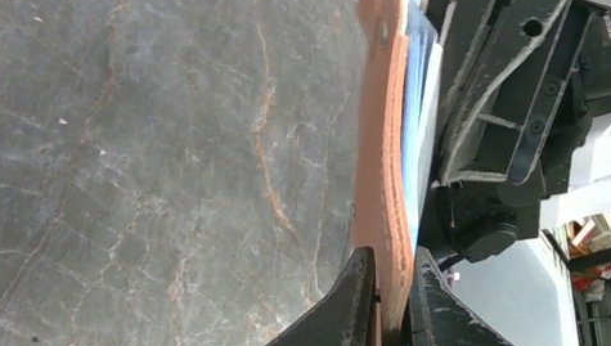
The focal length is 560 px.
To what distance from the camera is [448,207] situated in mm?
448

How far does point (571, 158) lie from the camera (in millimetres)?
343

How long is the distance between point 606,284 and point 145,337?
13.180 feet

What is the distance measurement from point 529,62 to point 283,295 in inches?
9.05

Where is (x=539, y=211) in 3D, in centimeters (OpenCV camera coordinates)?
(17.6, 2.9, 39.6)

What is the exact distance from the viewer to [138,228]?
315mm

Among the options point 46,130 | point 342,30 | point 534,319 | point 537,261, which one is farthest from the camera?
point 537,261

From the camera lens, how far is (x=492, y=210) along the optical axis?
40.6 centimetres

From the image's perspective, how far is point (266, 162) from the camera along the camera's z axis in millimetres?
416

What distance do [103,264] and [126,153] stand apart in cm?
6.5

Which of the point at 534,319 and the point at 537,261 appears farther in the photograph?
the point at 537,261

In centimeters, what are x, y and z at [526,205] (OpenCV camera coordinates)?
(15.4, 2.2, 36.9)

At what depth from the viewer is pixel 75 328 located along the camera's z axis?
0.270 m

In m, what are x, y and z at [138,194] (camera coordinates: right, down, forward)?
(-0.089, 0.012, 0.323)

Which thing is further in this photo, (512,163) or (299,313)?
(299,313)

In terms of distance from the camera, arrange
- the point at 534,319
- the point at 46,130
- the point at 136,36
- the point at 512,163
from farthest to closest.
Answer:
the point at 534,319 > the point at 136,36 > the point at 46,130 > the point at 512,163

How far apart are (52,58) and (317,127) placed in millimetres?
224

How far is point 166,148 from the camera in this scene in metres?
0.350

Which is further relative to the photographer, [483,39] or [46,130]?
[46,130]

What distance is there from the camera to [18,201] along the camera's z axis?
0.896 feet

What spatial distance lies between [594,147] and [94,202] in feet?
0.976

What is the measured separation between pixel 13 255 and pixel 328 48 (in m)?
0.361

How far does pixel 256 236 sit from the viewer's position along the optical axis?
1.250ft
